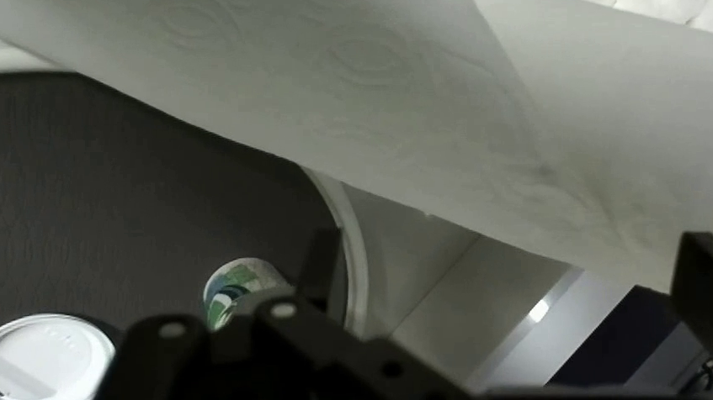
Weighing pixel (x=617, y=128) against pixel (x=41, y=15) for camera distance, the nearer is pixel (x=617, y=128).
Of pixel (x=125, y=56) and pixel (x=662, y=140), the one with the larger depth is pixel (x=125, y=56).
Going straight from pixel (x=125, y=56) to pixel (x=610, y=235) covers 0.207 m.
In this image, the depth of pixel (x=495, y=226) is roughly 0.232 m.
The camera sees pixel (x=610, y=235) at a depth of 0.203 m.
In the real scene, pixel (x=662, y=140) and pixel (x=617, y=128) are separated by 0.014 m, point to point.
